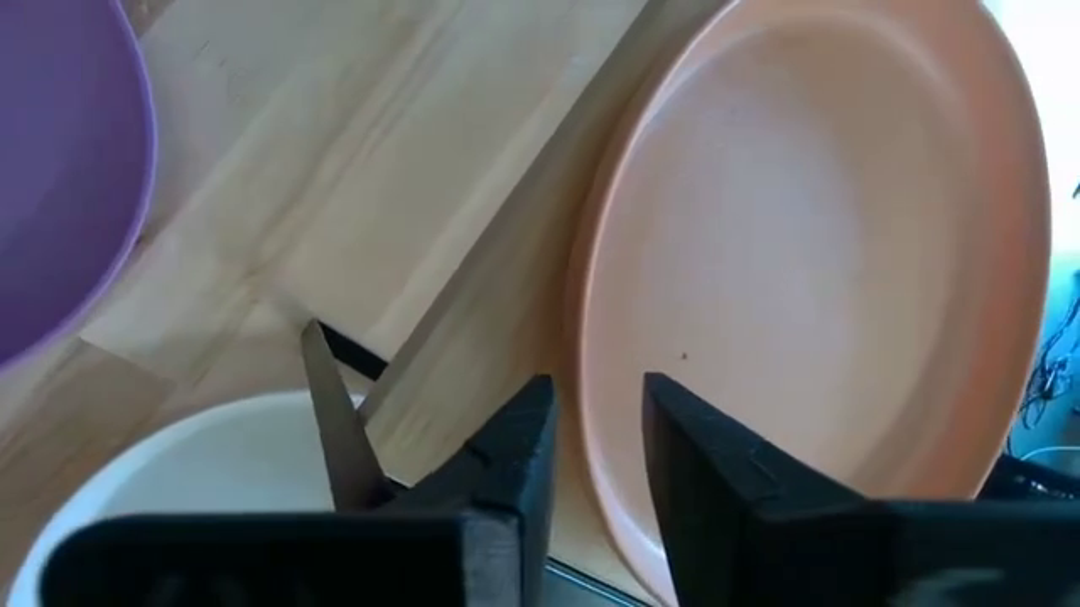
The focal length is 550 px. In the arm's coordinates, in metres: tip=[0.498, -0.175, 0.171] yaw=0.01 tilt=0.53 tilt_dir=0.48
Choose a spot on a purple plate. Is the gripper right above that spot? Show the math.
Purple plate: pixel (76, 115)
Where the gripper would land: (569, 382)
Error right in the picture ~ -0.114 m
Error up in the picture ~ 0.074 m
Picture right, in the arm's axes = (cos(yaw), sin(yaw)) = (cos(0.01), sin(0.01)) = (1.000, 0.010)
Picture up, in the arm's axes = (-sin(yaw), cos(yaw)) = (-0.010, 1.000)
Move = error right * picture right + error up * picture up = -0.114 * (1.000, 0.010) + 0.074 * (-0.010, 1.000) = (-0.115, 0.073) m
Target = tip + move = (0.498, -0.175) + (-0.115, 0.073) = (0.383, -0.102) m
Length of the move = sqrt((-0.115)**2 + 0.073**2) = 0.136 m
Lined up (within 0.02 m)? 0.136 >= 0.02, so no
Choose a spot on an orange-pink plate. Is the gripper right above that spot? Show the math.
Orange-pink plate: pixel (812, 255)
Where the gripper would land: (569, 382)
Error right in the picture ~ 0.090 m
Error up in the picture ~ 0.026 m
Picture right, in the arm's axes = (cos(yaw), sin(yaw)) = (cos(0.01), sin(0.01)) = (1.000, 0.010)
Picture up, in the arm's axes = (-sin(yaw), cos(yaw)) = (-0.010, 1.000)
Move = error right * picture right + error up * picture up = 0.090 * (1.000, 0.010) + 0.026 * (-0.010, 1.000) = (0.090, 0.027) m
Target = tip + move = (0.498, -0.175) + (0.090, 0.027) = (0.588, -0.148) m
Length of the move = sqrt(0.090**2 + 0.027**2) = 0.094 m
Lined up (within 0.02 m)? 0.094 >= 0.02, so no
